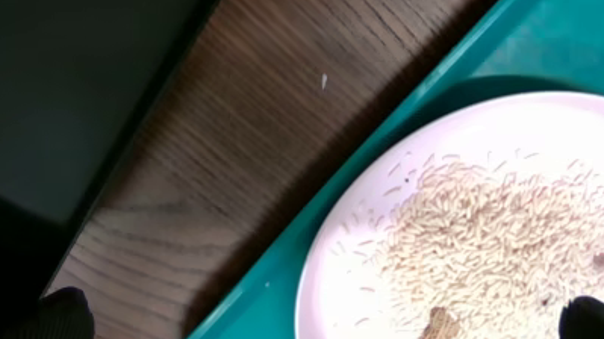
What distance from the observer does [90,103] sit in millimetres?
189

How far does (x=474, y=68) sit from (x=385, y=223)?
6.9 cm

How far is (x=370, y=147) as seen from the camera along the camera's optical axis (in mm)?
185

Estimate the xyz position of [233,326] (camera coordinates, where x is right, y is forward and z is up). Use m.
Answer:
(-0.029, 0.222, -0.069)

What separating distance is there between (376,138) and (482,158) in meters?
0.04

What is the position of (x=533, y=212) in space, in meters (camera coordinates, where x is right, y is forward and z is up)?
(0.094, 0.196, -0.018)

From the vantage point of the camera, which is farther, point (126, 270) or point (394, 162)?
point (126, 270)

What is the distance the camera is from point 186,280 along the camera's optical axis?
218 mm

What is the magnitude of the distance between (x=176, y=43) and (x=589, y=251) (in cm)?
18.8

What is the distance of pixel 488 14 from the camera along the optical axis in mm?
167

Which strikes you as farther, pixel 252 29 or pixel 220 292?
pixel 220 292

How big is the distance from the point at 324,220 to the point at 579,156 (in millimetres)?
104

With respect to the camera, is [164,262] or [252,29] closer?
[252,29]

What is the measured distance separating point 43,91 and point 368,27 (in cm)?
12.4

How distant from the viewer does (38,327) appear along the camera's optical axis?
82mm

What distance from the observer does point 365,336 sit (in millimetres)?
211

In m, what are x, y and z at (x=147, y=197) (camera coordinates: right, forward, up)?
(-0.062, 0.205, -0.011)

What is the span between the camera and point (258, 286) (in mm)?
212

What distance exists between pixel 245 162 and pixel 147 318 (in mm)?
86

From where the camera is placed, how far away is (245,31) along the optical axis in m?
0.18

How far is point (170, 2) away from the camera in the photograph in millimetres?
177
